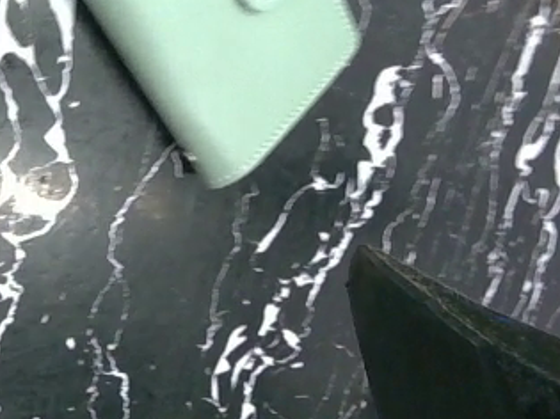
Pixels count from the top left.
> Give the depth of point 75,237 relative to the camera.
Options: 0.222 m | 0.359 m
0.222 m
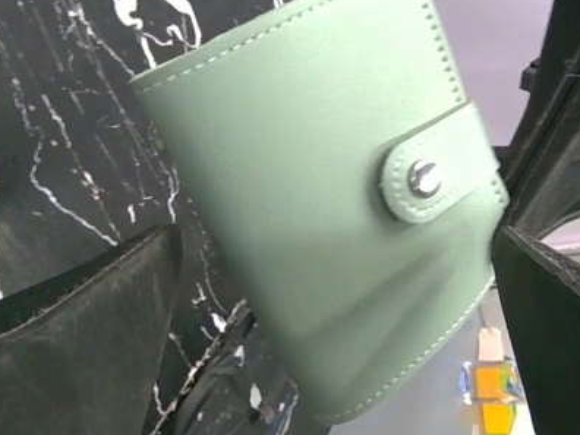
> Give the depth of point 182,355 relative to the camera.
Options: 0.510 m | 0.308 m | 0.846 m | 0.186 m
0.308 m
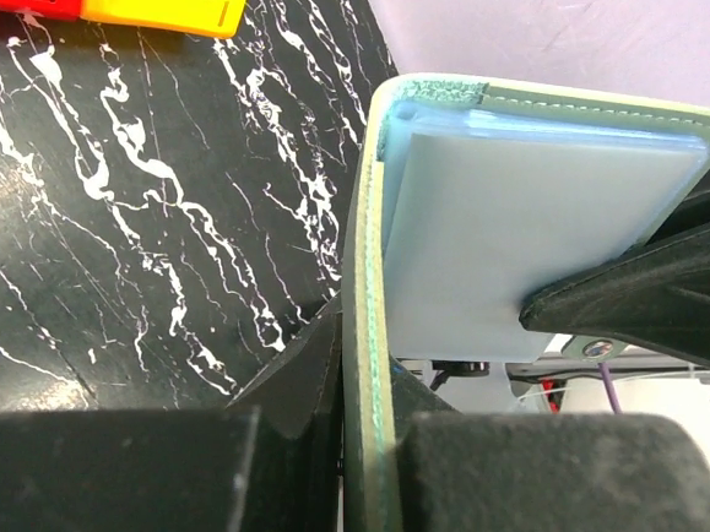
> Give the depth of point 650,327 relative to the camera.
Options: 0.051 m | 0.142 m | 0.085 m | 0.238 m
0.142 m
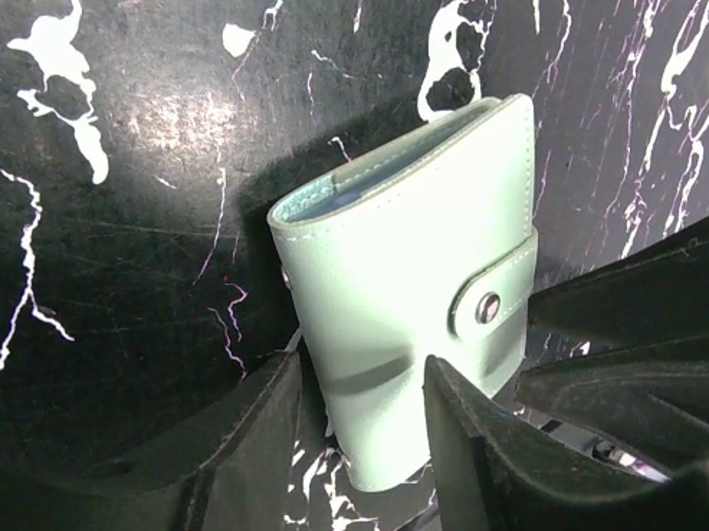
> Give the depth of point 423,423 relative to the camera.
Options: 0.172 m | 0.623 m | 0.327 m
0.172 m
